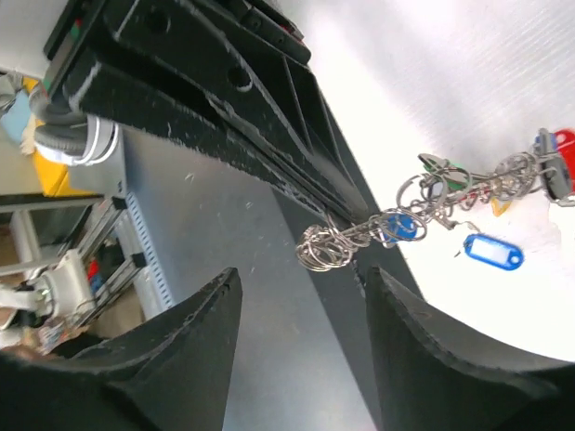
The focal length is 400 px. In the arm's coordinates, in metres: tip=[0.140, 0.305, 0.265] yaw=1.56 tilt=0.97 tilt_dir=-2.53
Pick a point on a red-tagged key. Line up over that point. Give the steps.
Red-tagged key: at (569, 143)
Spot straight below the gripper: (496, 215)
Offset right in the picture ≈ 0.047 m
Offset up in the picture ≈ 0.057 m
Picture right, in the arm's axes = (cos(yaw), sin(yaw)) = (cos(1.56), sin(1.56)) = (0.011, 1.000)
Picture up, in the arm's axes = (-sin(yaw), cos(yaw)) = (-1.000, 0.011)
Move = offset right × picture right + offset up × picture up = 0.047 × (0.011, 1.000) + 0.057 × (-1.000, 0.011) = (-0.056, 0.048) m
Goal = tip + move = (0.140, 0.305) + (-0.056, 0.048) = (0.084, 0.353) m
Distance to move = √((-0.056)² + 0.048²) = 0.074 m
Lined up already (within 0.02 m)? 0.074 ≥ 0.02, so no
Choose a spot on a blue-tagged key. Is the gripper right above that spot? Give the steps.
Blue-tagged key: at (487, 250)
Spot straight below the gripper: (496, 215)
Offset right in the picture ≈ -0.007 m
Offset up in the picture ≈ -0.032 m
Picture right, in the arm's axes = (cos(yaw), sin(yaw)) = (cos(1.56), sin(1.56)) = (0.011, 1.000)
Picture up, in the arm's axes = (-sin(yaw), cos(yaw)) = (-1.000, 0.011)
Move = offset right × picture right + offset up × picture up = -0.007 × (0.011, 1.000) + (-0.032) × (-1.000, 0.011) = (0.032, -0.007) m
Goal = tip + move = (0.140, 0.305) + (0.032, -0.007) = (0.172, 0.298) m
Distance to move = √(0.032² + (-0.007)²) = 0.033 m
Lined up (within 0.02 m)? 0.033 ≥ 0.02, so no
